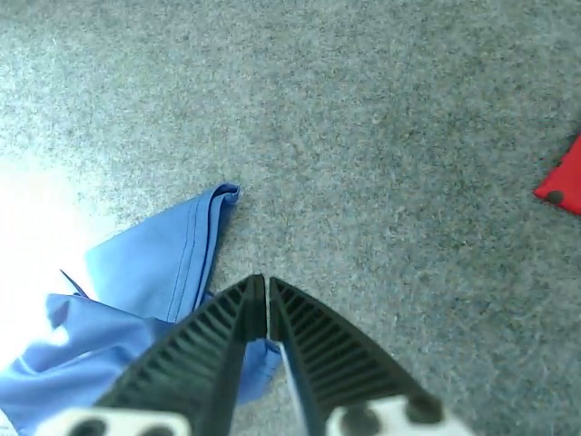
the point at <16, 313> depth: 13.0 in
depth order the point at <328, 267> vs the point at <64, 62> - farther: The point at <64, 62>
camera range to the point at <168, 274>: 12.0 in
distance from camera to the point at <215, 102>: 12.7 in
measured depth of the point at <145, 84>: 13.1 in
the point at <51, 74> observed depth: 13.7 in
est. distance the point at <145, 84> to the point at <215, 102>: 2.4 in
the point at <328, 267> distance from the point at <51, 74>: 11.1 in
